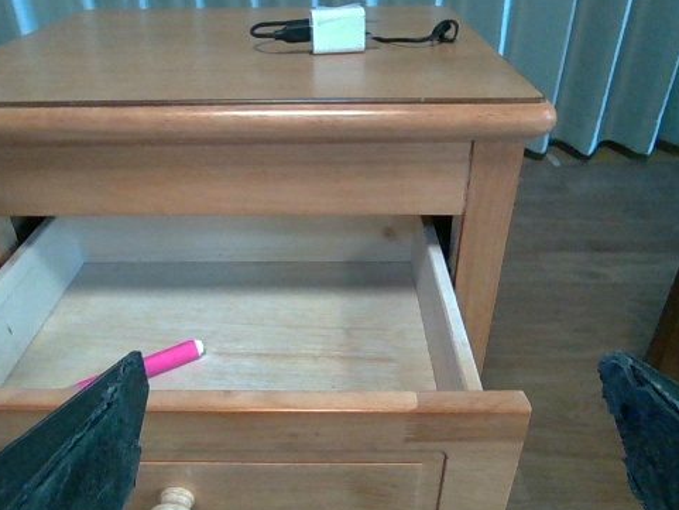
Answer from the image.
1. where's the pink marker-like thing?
in the drawer
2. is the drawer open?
Yes, the drawer is pulled open.
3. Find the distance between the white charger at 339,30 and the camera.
19.1 inches
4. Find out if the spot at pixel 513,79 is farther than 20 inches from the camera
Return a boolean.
false
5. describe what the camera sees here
A wooden cabinet with an open drawer holding a pink marker-like stick, a white block and black cable on top, blue-green curtains behind, and dark gripper fingers at the lower edges.
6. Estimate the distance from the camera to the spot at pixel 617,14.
51.5 inches
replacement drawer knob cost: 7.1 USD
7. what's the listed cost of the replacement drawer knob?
The replacement drawer knob is listed at 7.1 USD.
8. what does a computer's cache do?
A cache keeps frequently used data in fast storage so it can be reached more quickly.
